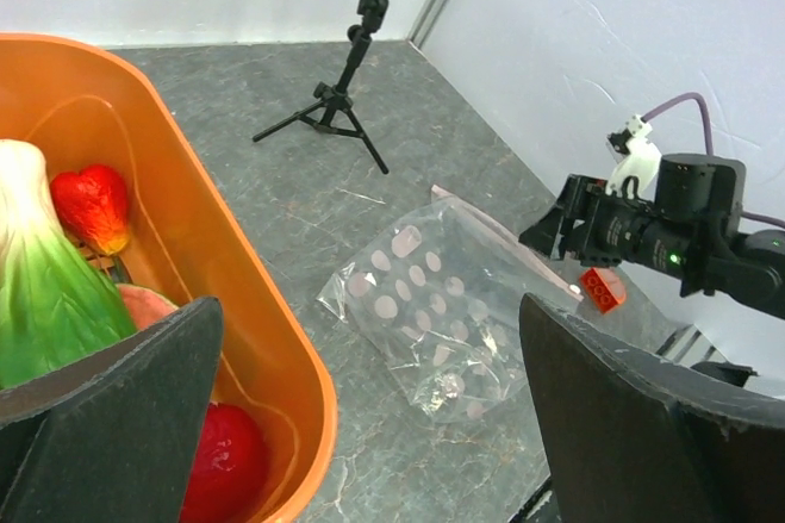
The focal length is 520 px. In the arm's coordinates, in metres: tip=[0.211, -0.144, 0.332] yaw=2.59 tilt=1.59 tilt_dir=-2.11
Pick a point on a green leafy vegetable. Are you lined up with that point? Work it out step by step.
Green leafy vegetable: at (49, 313)
Where the gripper would land, going straight down: (218, 502)
Gap right in the image ≈ -0.130 m
Gap up in the image ≈ 0.099 m
Image right, in the arm's axes = (cos(yaw), sin(yaw)) = (cos(2.59), sin(2.59)) = (-0.852, 0.524)
Image up, in the arm's axes = (-sin(yaw), cos(yaw)) = (-0.524, -0.852)
Move = gap right · image right + gap up · image up = -0.130 · (-0.852, 0.524) + 0.099 · (-0.524, -0.852) = (0.059, -0.152) m
Goal = tip + move = (0.211, -0.144) + (0.059, -0.152) = (0.270, -0.296) m
Length of the move = √(0.059² + (-0.152)²) = 0.163 m
Lined up (within 0.02 m)? 0.163 ≥ 0.02, so no
